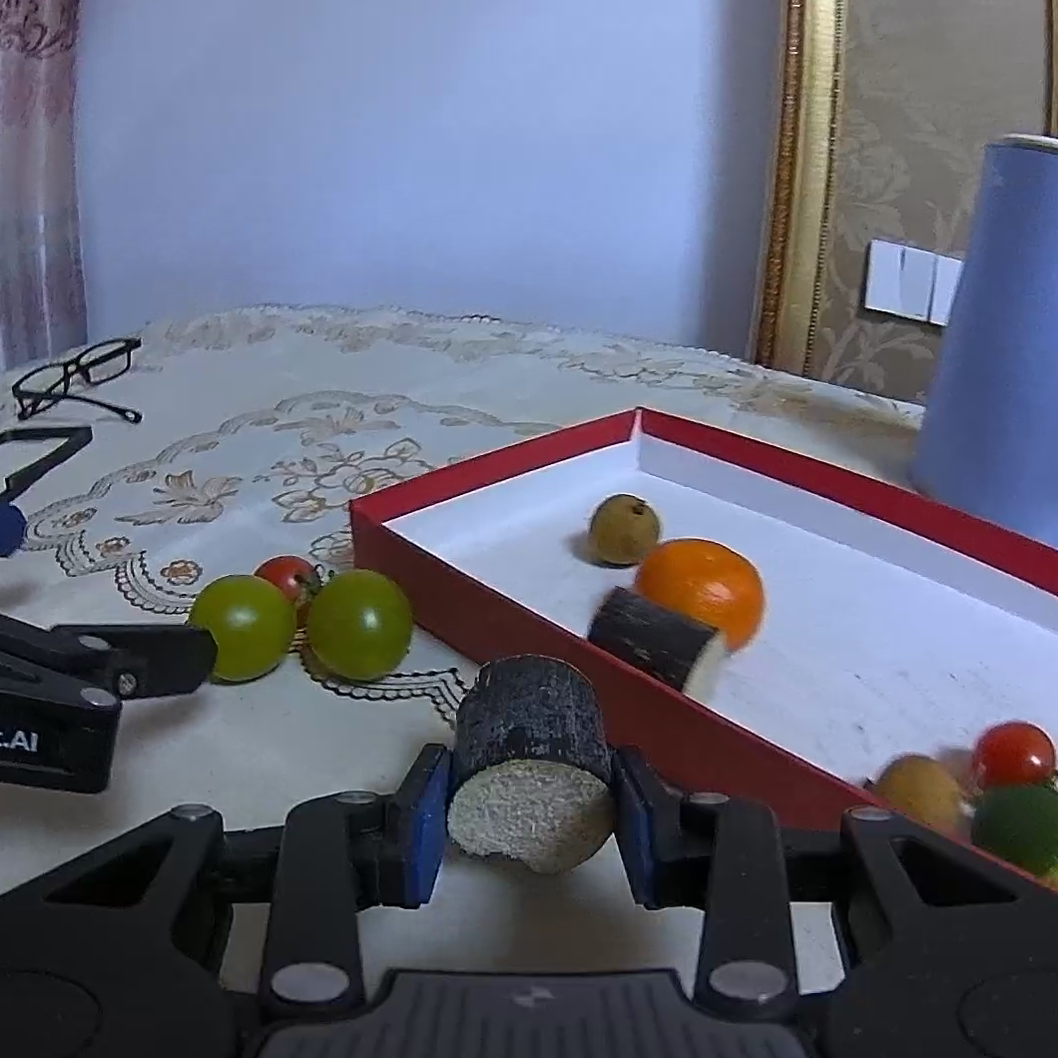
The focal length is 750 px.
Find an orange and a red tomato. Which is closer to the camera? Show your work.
Orange: at (697, 579), depth: about 23.5 cm
Red tomato: at (1013, 755), depth: about 17.8 cm
Depths: 17.8 < 23.5
Closer: red tomato
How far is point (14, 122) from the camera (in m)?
0.911
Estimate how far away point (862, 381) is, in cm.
86.8
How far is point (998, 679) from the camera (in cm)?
24.0
